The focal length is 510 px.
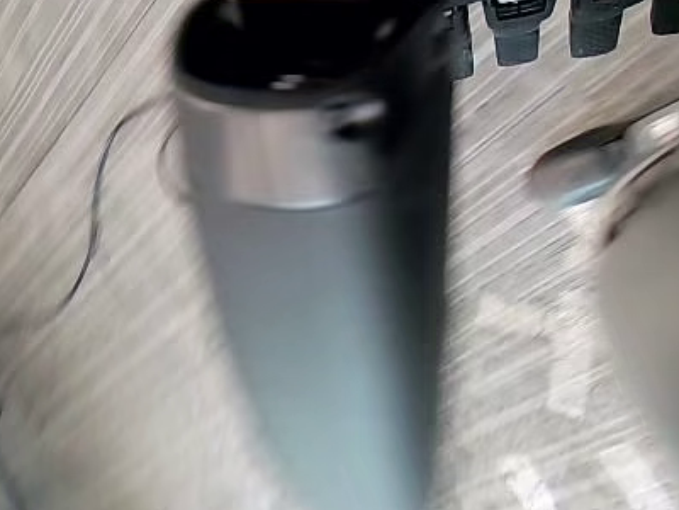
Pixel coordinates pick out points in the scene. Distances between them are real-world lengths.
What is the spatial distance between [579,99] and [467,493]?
50.9cm

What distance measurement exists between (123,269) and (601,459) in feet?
2.234

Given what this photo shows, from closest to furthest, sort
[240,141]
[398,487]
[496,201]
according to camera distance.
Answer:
1. [240,141]
2. [398,487]
3. [496,201]

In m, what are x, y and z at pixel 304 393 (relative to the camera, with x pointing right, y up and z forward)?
(-0.005, -0.019, 0.074)

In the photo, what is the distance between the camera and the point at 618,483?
2.096ft

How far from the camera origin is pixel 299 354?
6.9 cm

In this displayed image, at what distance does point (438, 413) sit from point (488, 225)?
542mm

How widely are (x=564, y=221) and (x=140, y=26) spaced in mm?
579

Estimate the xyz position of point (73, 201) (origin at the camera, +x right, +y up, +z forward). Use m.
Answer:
(-0.379, 0.078, 0.739)

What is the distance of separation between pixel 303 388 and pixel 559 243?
1.842 feet

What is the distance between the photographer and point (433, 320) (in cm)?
6.5

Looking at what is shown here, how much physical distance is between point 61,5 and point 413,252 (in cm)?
79.4

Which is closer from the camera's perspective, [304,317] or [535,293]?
[304,317]

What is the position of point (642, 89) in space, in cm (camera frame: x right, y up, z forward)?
(30.8, 16.8, 50.1)

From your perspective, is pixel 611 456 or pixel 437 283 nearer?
pixel 437 283

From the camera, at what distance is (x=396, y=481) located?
8.2 cm

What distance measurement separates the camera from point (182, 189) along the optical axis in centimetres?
68.7

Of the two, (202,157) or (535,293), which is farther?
(535,293)

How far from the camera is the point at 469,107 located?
1.820 ft

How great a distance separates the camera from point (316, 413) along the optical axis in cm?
7.5

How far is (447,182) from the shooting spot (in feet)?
0.212

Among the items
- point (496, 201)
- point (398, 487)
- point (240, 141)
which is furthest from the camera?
point (496, 201)

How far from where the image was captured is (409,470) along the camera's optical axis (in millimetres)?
80
